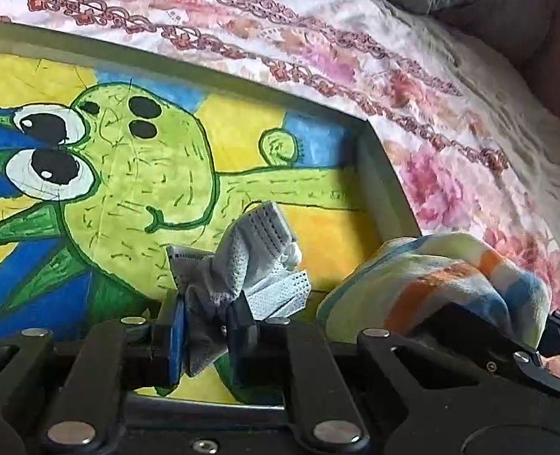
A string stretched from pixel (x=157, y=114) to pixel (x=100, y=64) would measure 0.062 m.
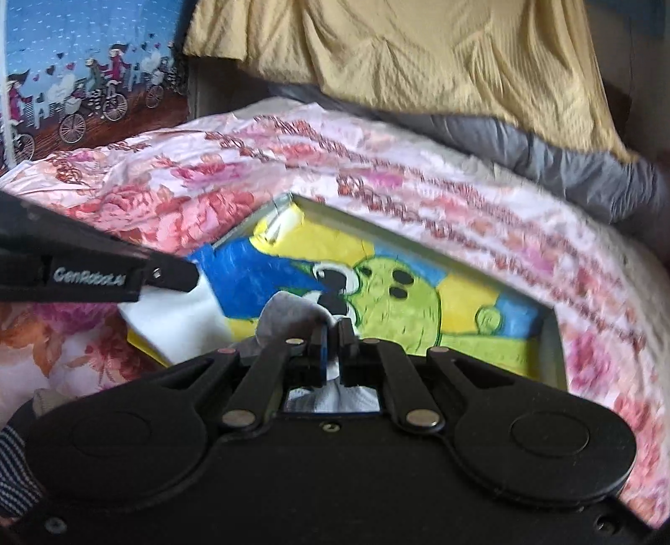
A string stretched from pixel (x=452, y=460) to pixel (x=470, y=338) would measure 0.264 m.
